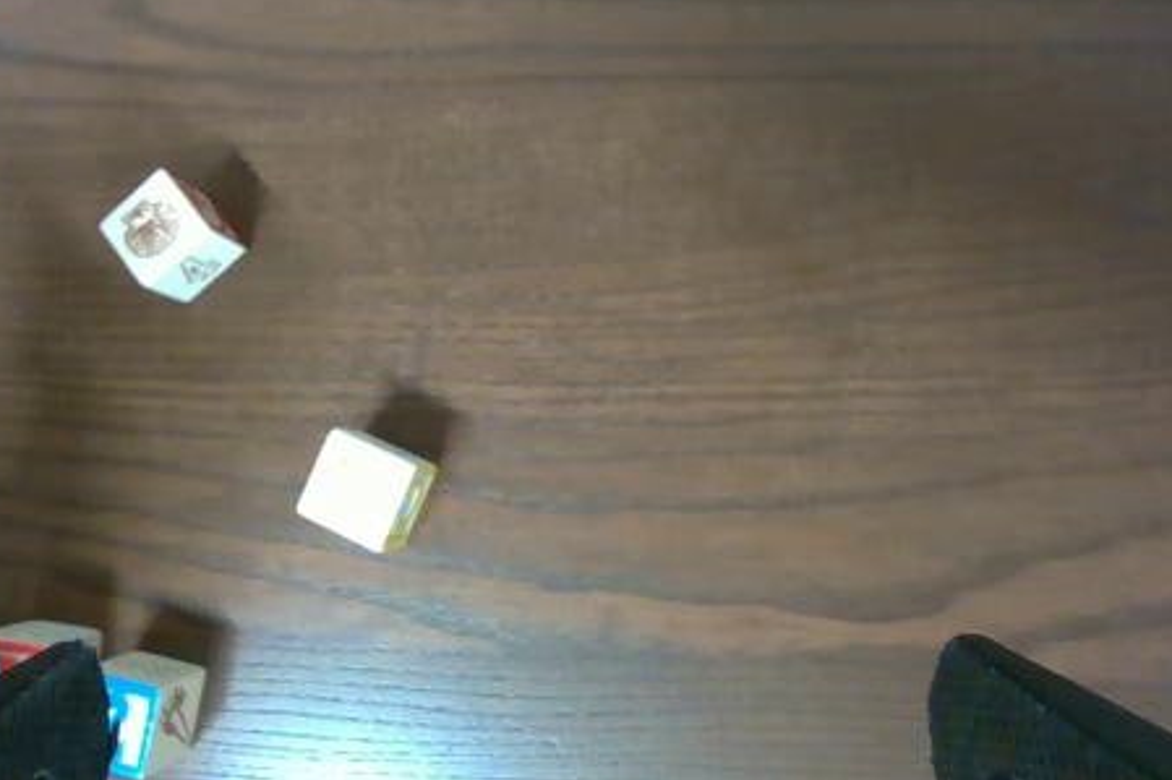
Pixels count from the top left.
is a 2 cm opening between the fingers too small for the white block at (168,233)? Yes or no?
yes
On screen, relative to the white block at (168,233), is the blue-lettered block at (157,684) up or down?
down
